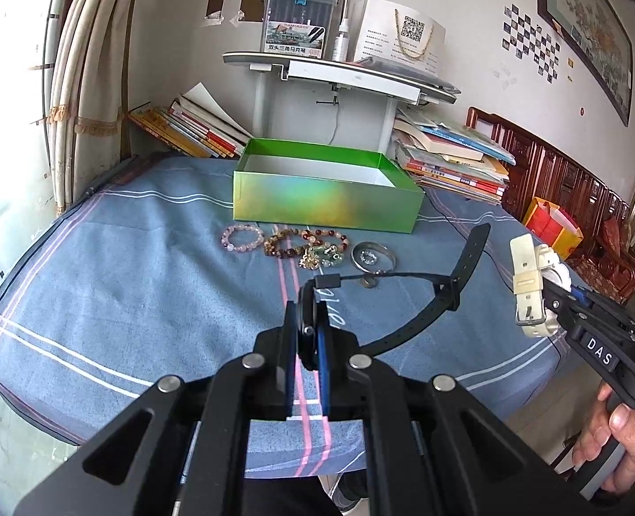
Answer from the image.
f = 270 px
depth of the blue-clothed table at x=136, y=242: 11.4 in
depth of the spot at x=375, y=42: 18.8 in
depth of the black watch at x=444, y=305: 4.5 in
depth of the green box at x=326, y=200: 14.3 in
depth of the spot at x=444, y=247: 15.8 in
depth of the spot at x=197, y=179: 17.9 in
